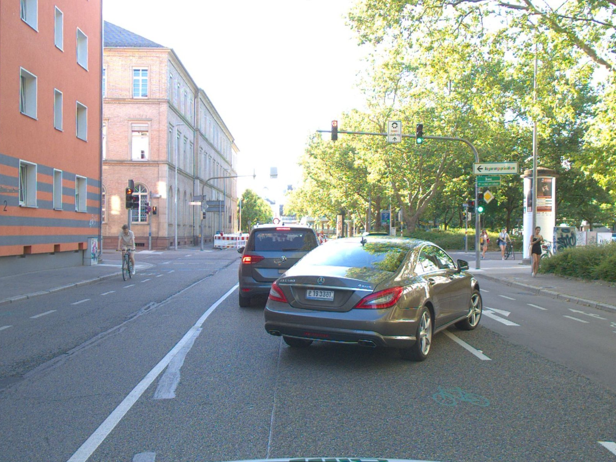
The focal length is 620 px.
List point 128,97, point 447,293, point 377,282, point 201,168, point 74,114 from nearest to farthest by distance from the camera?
point 377,282 → point 447,293 → point 74,114 → point 128,97 → point 201,168

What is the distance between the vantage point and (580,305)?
14.1 meters

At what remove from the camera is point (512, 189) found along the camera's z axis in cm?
5377

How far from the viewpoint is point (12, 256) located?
18716 millimetres

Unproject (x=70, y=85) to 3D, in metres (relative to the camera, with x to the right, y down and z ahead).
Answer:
(-8.94, -5.22, 23.31)

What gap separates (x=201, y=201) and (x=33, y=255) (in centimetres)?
3880

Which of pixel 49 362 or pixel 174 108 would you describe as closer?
pixel 49 362

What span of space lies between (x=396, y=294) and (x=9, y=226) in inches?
598

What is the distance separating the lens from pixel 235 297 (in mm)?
14201

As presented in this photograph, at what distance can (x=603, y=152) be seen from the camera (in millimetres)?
18134

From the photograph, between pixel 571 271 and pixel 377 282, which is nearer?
pixel 377 282

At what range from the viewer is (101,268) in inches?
968

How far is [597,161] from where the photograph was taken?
1851 centimetres

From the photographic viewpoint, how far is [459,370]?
23.1ft

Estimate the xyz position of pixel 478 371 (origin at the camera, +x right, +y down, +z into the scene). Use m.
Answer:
(1.91, 1.49, 6.96)

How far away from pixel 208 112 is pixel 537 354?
58.2 meters

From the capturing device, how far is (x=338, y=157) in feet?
233

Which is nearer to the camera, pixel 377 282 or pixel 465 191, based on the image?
pixel 377 282

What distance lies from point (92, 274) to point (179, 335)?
1275 centimetres

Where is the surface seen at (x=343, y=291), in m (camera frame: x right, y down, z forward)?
(0.39, 0.63, 6.83)

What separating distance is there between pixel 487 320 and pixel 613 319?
2602 millimetres

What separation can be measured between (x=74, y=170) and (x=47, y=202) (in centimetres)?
295

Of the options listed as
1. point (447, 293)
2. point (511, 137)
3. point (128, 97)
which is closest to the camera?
point (447, 293)
